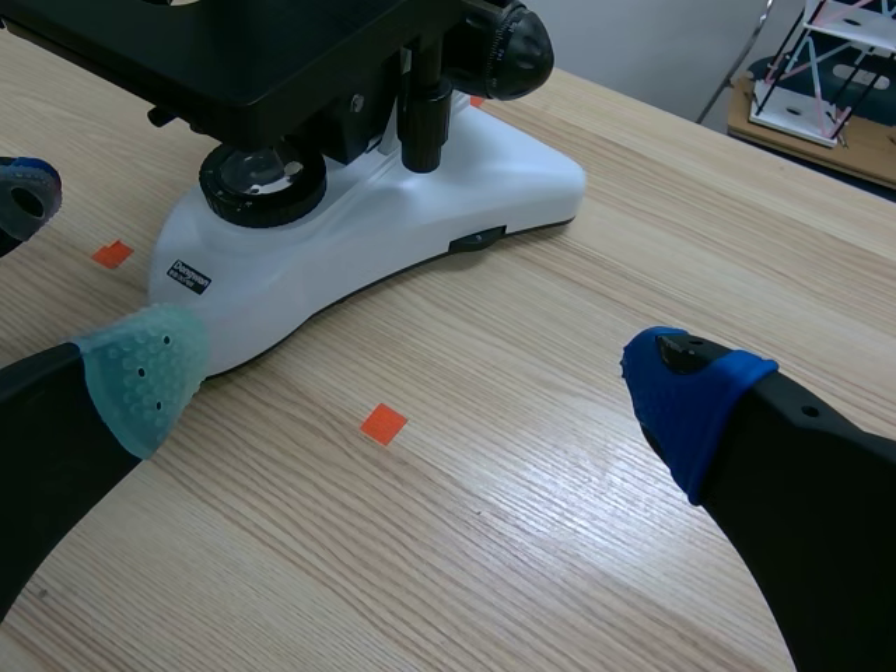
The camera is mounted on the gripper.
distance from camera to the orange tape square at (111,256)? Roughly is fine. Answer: It's 35 centimeters away.
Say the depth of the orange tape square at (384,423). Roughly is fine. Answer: I'd estimate 31 centimeters.
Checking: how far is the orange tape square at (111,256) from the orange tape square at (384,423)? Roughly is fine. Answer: I get 21 centimeters.
